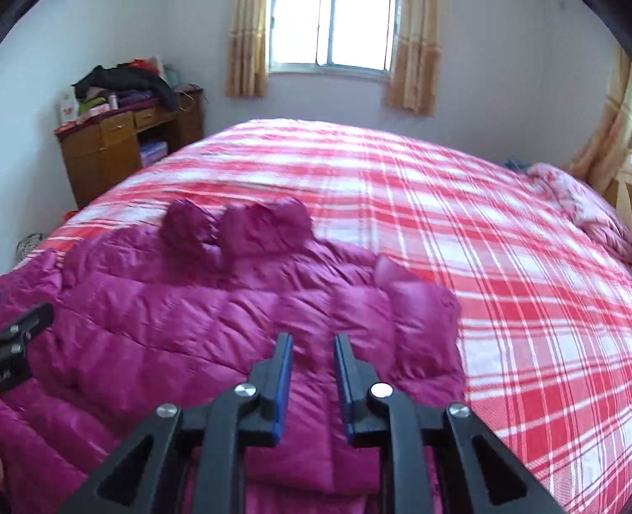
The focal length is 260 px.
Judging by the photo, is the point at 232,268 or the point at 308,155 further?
the point at 308,155

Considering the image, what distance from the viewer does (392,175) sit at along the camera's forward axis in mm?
560

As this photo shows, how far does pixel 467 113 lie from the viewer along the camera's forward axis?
58.55 inches

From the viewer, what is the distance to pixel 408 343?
169mm

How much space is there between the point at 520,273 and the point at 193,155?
2.605ft

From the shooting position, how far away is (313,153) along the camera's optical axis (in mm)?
649

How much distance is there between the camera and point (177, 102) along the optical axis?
1.45m

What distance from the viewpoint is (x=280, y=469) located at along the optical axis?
107 mm

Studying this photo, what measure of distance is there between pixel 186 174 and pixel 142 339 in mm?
437

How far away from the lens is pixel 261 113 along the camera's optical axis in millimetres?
1867

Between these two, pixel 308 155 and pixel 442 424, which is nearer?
pixel 442 424

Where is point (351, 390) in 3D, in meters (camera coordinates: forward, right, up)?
(0.075, 0.012, -0.043)

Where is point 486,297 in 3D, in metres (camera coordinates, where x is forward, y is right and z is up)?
(0.259, 0.206, -0.045)

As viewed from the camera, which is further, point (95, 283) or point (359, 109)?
point (359, 109)

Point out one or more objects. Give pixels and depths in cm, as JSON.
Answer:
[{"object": "red plaid bedspread", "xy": [485, 240], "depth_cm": 36.5}]

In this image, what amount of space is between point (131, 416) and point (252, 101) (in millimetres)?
2232

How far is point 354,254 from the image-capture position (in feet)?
0.89

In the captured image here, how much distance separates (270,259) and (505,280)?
0.31 meters
